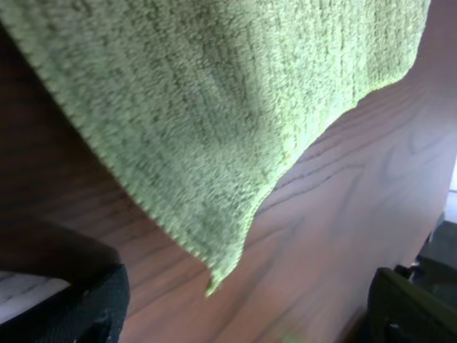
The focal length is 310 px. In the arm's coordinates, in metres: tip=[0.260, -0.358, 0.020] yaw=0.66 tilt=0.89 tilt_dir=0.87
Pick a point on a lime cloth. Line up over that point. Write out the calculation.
Lime cloth: pixel (200, 86)
Spot straight below the gripper: (180, 248)
Offset right in the picture ≈ 0.009 m
Offset up in the picture ≈ 0.057 m
Picture right, in the arm's axes = (cos(yaw), sin(yaw)) = (cos(0.66), sin(0.66)) = (0.790, 0.613)
Picture up, in the arm's axes = (-sin(yaw), cos(yaw)) = (-0.613, 0.790)
Move = offset right · picture right + offset up · picture up = 0.009 · (0.790, 0.613) + 0.057 · (-0.613, 0.790) = (-0.028, 0.051) m
New position = tip + move = (0.260, -0.358) + (-0.028, 0.051) = (0.232, -0.307) m
Distance to move = √((-0.028)² + 0.051²) = 0.058 m
Lined up before moving (within 0.02 m)? 0.058 ≥ 0.02, so no
